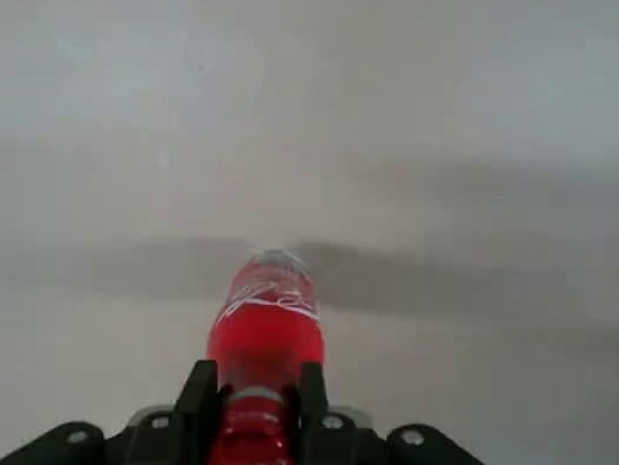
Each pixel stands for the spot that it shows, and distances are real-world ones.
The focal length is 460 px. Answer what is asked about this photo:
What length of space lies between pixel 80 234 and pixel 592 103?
0.397 m

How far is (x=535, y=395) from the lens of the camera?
387 mm

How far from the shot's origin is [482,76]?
0.331 metres

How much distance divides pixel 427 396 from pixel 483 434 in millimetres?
60

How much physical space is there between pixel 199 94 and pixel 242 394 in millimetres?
257

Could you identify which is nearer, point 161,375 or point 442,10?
point 442,10

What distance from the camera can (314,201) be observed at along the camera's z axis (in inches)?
13.87

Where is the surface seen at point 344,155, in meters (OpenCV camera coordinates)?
(0.026, -0.057, 0.345)

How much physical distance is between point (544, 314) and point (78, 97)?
39.8cm

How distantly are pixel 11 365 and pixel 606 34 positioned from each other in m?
0.534

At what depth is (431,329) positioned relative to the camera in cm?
37.5

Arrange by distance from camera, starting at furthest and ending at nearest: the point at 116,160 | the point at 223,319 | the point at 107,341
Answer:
the point at 107,341, the point at 116,160, the point at 223,319

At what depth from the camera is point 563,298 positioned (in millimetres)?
368

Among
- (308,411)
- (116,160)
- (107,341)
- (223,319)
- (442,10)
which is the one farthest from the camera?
(107,341)

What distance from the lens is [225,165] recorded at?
34.7 cm

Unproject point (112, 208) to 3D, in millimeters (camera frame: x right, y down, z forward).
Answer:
(-156, -19, 355)

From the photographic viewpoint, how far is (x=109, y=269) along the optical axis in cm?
36.7

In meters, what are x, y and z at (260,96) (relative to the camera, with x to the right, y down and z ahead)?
(-0.036, -0.099, 0.336)

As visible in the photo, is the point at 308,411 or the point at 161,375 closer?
the point at 308,411

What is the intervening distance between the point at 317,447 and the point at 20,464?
6.1cm

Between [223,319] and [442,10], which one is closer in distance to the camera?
[223,319]

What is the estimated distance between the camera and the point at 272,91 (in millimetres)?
335

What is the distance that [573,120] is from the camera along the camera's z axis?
33.8cm
